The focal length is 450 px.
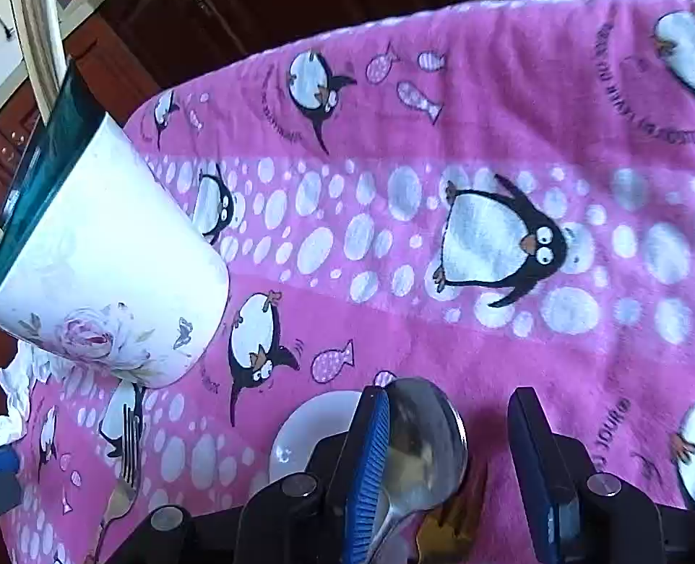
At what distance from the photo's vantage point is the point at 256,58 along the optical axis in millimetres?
270

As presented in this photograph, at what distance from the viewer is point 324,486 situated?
7.9cm

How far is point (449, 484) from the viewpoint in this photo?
0.383 ft

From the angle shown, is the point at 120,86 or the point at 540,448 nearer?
the point at 540,448

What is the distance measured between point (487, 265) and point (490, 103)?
6.7 centimetres

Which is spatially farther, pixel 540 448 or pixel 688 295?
pixel 688 295

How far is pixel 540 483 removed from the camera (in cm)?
7.3

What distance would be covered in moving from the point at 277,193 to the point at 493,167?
0.13 metres

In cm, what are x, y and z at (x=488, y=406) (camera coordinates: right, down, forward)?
(4.4, 4.0, 13.1)

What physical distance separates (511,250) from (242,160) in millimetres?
181

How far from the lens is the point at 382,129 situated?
200 mm

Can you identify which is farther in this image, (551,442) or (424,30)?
(424,30)

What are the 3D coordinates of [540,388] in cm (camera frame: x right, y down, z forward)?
(5.8, 3.3, 12.5)

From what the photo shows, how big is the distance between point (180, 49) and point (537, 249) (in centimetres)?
117.2

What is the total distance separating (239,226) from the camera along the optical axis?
25.8 cm

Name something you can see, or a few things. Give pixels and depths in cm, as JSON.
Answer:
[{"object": "steel spoon", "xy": [428, 448], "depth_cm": 11.9}, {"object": "white saucer", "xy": [305, 433], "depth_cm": 15.2}, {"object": "pink cloth", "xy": [652, 224], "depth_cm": 12.6}, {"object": "gold fork", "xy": [442, 534], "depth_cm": 11.7}]

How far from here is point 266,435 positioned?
0.17 metres

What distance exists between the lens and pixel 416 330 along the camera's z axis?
0.16m
